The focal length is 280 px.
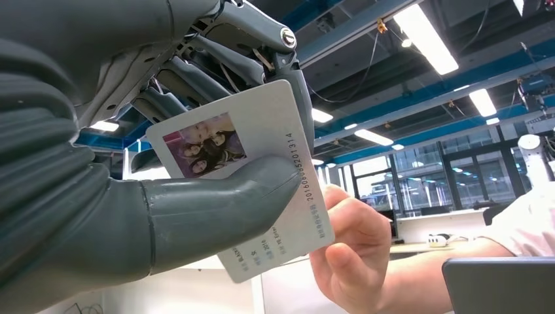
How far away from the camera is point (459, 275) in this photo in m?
0.142

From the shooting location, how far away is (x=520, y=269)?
128mm

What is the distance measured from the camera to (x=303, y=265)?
0.319 meters

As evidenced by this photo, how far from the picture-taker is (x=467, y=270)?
14.0 centimetres
